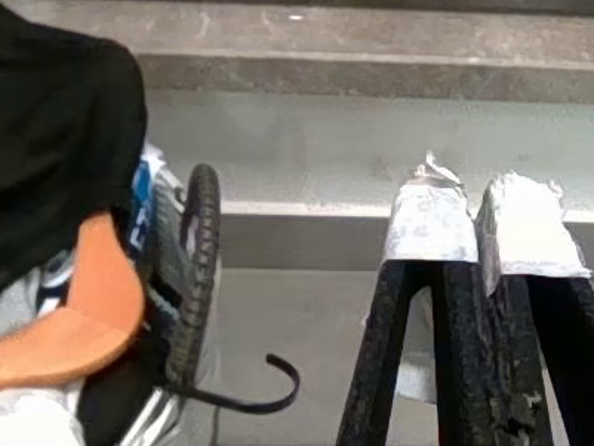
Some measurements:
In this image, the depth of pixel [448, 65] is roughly 32.8 in.
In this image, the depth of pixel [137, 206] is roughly 22.9 in.
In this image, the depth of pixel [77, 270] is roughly 21.0 in.
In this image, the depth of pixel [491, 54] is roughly 32.9 in.
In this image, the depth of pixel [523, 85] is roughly 33.0 in.
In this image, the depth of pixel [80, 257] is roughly 21.3 in.
